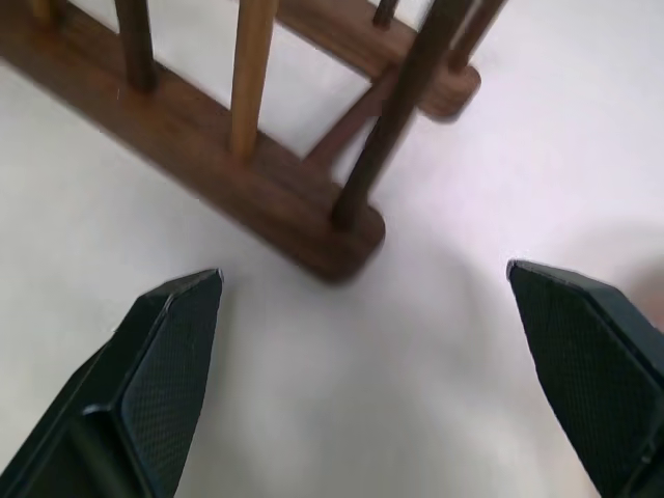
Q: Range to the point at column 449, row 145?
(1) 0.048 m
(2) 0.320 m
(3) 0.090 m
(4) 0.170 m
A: 4
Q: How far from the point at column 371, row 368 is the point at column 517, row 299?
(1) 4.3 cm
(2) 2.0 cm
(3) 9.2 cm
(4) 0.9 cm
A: 1
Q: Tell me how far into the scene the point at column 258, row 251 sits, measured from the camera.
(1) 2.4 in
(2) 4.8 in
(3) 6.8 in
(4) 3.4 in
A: 2
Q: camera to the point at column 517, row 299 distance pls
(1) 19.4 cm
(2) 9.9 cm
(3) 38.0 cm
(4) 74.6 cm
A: 2
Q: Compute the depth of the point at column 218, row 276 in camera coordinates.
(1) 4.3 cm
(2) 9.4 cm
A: 2
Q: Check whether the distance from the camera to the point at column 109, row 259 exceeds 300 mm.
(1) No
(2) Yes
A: 1
